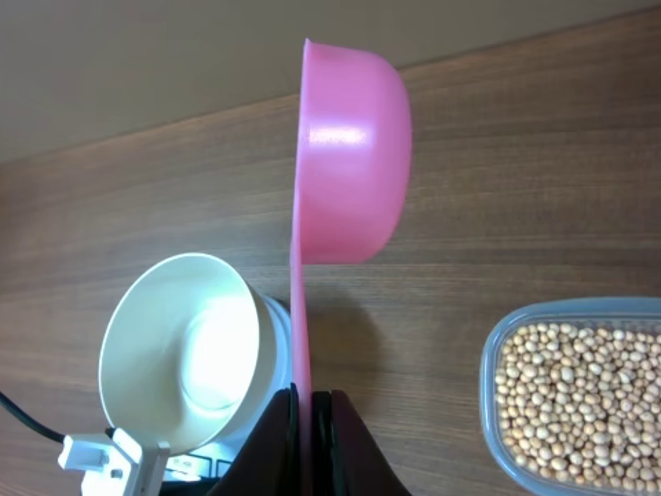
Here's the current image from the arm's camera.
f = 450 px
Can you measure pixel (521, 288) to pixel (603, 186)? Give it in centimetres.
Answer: Roughly 10.8 cm.
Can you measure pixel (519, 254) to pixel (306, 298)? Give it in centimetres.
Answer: Roughly 20.1 cm.
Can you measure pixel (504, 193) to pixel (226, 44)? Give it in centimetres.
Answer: Roughly 33.7 cm.
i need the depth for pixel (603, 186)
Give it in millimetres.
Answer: Roughly 374 mm.
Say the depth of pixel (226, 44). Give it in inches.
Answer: Roughly 19.4 in.
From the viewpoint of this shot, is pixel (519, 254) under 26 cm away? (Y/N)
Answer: N.
